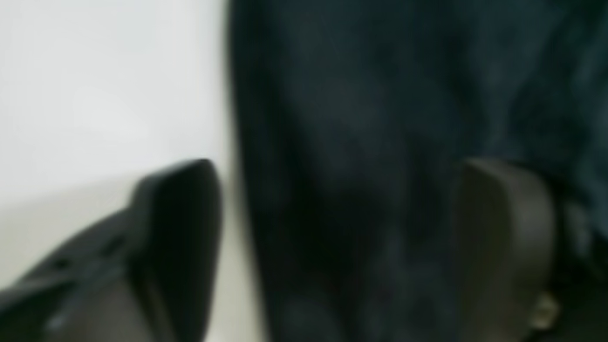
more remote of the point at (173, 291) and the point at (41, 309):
The point at (173, 291).
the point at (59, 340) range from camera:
3in.
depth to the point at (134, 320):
3in.
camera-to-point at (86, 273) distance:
3in.
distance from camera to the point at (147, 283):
3in.
